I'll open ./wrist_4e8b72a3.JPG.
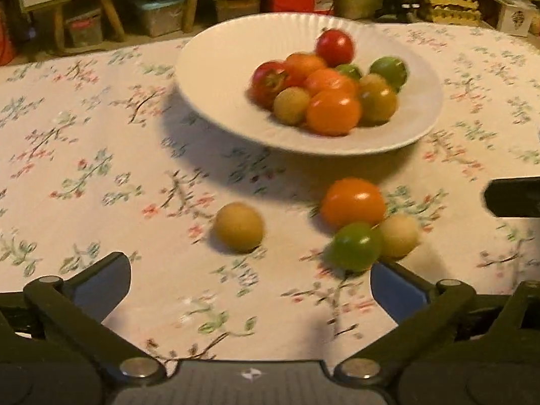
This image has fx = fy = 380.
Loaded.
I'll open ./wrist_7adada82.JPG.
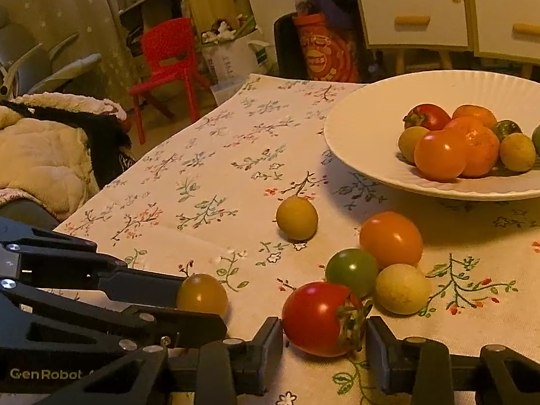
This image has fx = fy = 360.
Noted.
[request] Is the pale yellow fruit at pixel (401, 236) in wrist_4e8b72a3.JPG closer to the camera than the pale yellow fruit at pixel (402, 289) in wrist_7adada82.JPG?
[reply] nope
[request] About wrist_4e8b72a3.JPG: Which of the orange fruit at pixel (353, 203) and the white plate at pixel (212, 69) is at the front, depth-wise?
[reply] orange fruit
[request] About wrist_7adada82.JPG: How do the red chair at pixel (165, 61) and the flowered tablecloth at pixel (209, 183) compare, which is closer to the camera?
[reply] flowered tablecloth
